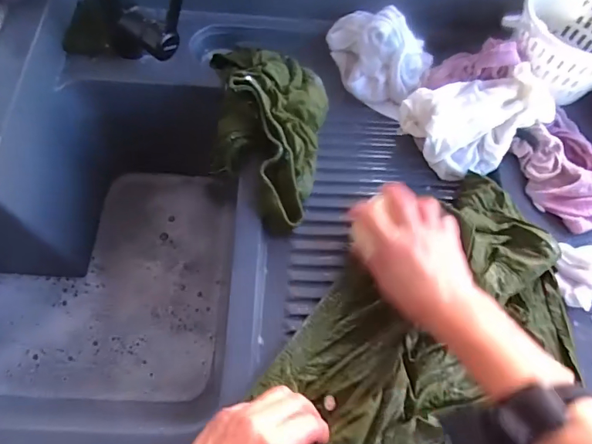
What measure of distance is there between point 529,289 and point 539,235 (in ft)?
0.194

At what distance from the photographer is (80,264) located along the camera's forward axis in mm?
628

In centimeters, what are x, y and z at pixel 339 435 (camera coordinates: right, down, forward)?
(3.8, 18.3, 38.4)

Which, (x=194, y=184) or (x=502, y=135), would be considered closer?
(x=502, y=135)

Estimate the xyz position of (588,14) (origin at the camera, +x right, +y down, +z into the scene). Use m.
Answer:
(0.379, -0.270, 0.580)

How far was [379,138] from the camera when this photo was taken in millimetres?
561

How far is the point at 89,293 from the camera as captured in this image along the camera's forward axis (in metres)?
0.627

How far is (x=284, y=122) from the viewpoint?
49.6cm

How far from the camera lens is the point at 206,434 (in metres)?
0.361

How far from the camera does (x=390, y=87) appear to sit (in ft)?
1.865

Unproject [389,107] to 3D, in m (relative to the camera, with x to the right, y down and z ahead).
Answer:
(0.122, -0.149, 0.581)

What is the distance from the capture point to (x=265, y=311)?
46.0 centimetres

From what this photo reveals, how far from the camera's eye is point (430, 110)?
0.508 metres

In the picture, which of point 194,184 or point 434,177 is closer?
point 434,177

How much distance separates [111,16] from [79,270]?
34.1 centimetres

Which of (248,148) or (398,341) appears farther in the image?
(248,148)

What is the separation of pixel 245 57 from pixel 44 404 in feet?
1.623

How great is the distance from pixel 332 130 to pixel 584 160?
30.1 cm

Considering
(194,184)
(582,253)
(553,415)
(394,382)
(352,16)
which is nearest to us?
(553,415)

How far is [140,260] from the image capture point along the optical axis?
64.8 centimetres

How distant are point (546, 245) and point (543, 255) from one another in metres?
0.011

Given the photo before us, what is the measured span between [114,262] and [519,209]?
0.545 m

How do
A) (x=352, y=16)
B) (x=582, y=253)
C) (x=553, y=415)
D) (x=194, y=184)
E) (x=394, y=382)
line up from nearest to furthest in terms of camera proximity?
1. (x=553, y=415)
2. (x=394, y=382)
3. (x=582, y=253)
4. (x=352, y=16)
5. (x=194, y=184)
